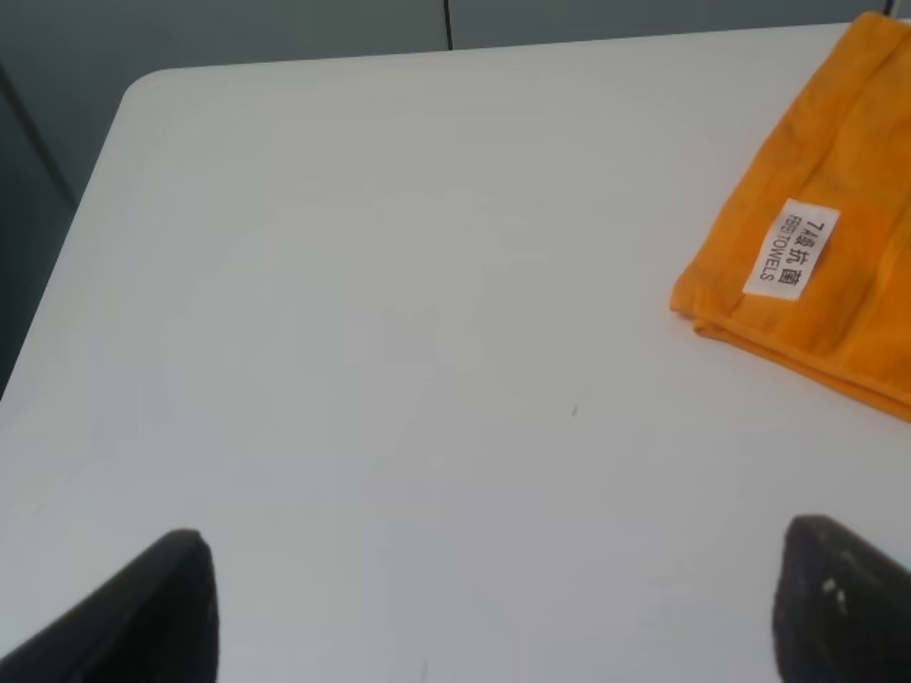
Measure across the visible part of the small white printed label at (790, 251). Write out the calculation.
Actual size ≈ 3.1 cm
Edge pixels: (765, 239), (815, 264)
Size in pixels = √((815 − 765)² + (264 − 239)²) = 56 px
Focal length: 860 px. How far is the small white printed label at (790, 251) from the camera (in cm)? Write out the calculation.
Depth = focal length × actual size ÷ size in pixels = 860 × 3.1 ÷ 56 = 47.6 cm
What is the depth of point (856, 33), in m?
0.588
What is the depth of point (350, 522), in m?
0.425
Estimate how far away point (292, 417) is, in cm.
46.8
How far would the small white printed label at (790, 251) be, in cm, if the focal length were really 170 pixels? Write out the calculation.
Depth = focal length × actual size ÷ size in pixels = 170 × 3.1 ÷ 56 = 9.4 cm
